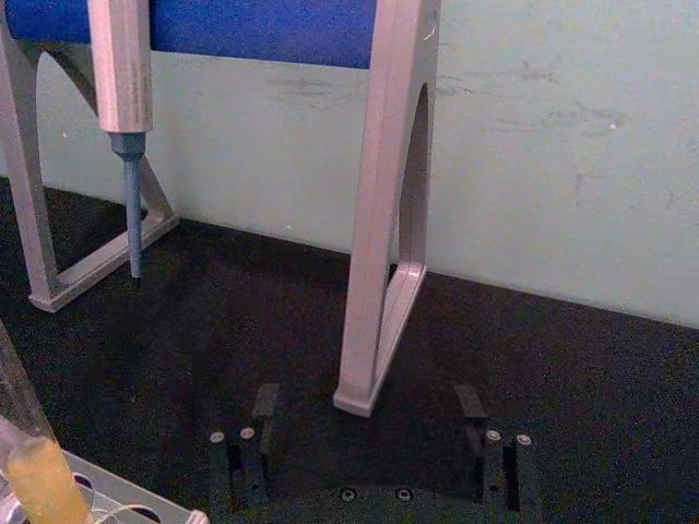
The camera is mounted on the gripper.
- depth of the spot at pixel [462, 146] (cm): 34.4
- depth of the spot at pixel [618, 275] (cm): 35.6
- depth of the spot at pixel [650, 234] (cm): 33.1
- depth of the spot at pixel [217, 218] (cm): 48.2
- depth of the spot at pixel [635, 49] (cm): 27.4
